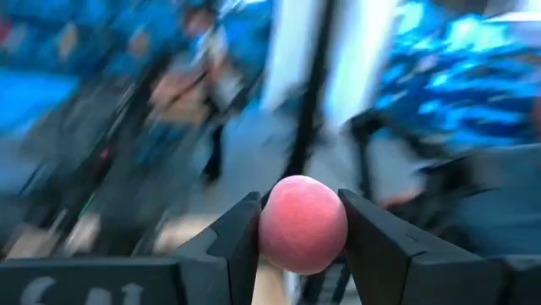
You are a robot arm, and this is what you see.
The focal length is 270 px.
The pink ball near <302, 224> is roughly 0.030 m across.
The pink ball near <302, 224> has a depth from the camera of 0.089 m.
